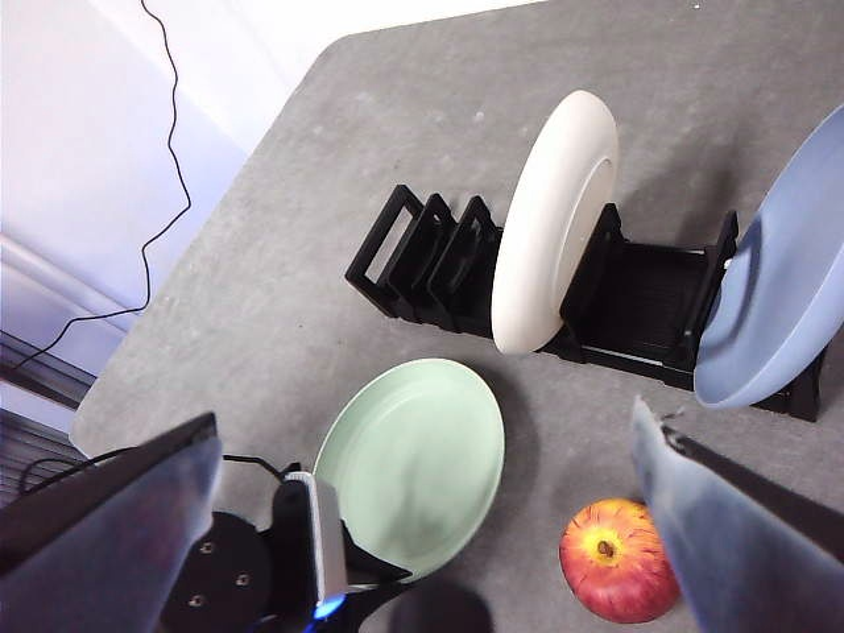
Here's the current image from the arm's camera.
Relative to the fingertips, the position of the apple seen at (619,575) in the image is lower.
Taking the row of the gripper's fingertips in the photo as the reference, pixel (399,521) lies below it.
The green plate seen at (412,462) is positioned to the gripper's left.
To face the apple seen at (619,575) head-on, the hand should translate 11 cm to the right and 19 cm down.
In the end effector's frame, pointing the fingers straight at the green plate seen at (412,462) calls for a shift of 2 cm to the left and 24 cm down.
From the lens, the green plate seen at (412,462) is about 53 cm away.
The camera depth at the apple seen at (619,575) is 35 cm.
